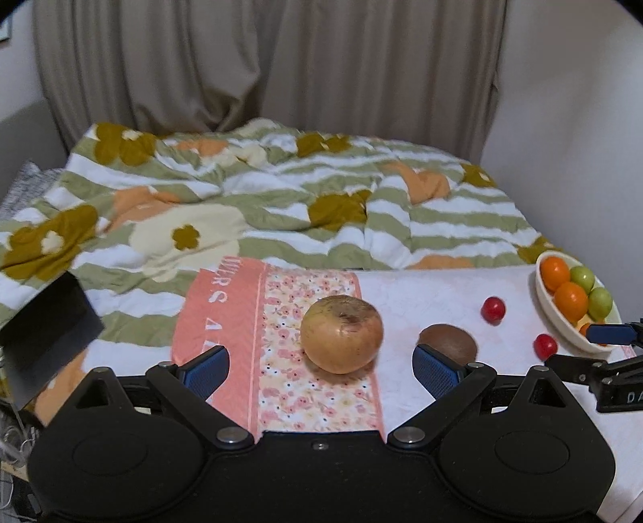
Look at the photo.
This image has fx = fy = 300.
Camera-to-point (x=293, y=76) range? -> 106.6 cm.
Point (x=156, y=299) to point (x=507, y=174), how far? -> 139.5 cm.
Is the camera closer to point (x=281, y=77) than to point (x=219, y=504)? -> No.
How far is point (x=507, y=174) from me, looking through this camera? -> 110.2 cm.
Straight-line distance, point (x=166, y=281) to point (x=293, y=76)? -> 101.9 cm.
